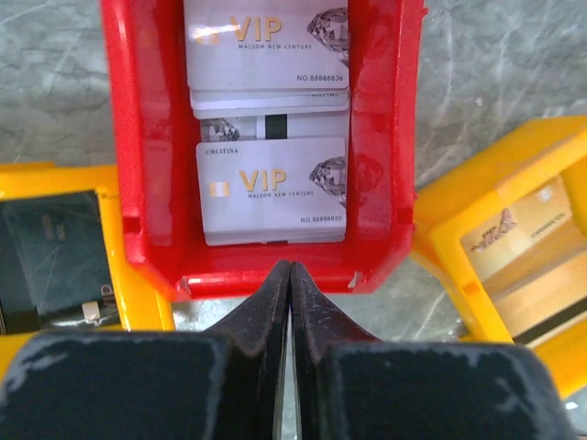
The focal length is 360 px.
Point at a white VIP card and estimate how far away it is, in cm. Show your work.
Position in the image: (258, 45)
Opposite edges: (186, 45), (348, 45)
Size in pixels = 348 - 186 = 162 px
Actual size: about 8.4 cm
Depth = focal length * actual size / size in pixels = 360 * 8.4 / 162 = 18.7 cm
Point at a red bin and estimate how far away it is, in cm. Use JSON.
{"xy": [156, 126], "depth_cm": 15.5}
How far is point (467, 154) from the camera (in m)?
0.225
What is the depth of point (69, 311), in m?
0.220
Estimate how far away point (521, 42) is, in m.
0.216
